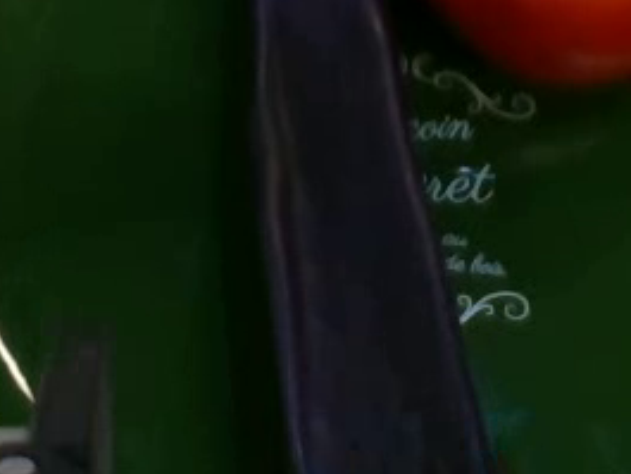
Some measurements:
how far between the long purple eggplant located at (358,227) and the dark green round plate located at (15,182)
Don't use digits.
=> eight centimetres
how far between the point at (465,170) and the point at (301,189)
Don't use digits.
=> five centimetres
how far between the point at (227,175) and the point at (565,441)
Don't use digits.
=> nine centimetres
how far between the point at (265,456) and the point at (577,201)
Don't use digits.
=> nine centimetres
